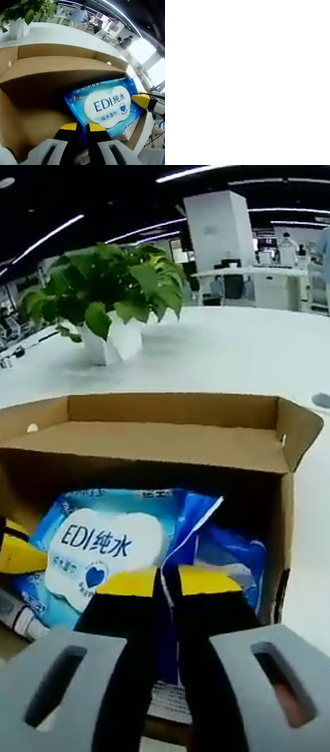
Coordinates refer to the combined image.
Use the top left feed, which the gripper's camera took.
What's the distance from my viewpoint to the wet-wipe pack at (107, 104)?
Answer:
~113 millimeters
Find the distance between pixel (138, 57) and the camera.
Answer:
~3114 millimeters
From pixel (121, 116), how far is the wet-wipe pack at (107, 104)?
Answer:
~40 millimeters
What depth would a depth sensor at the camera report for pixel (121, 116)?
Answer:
~112 millimeters
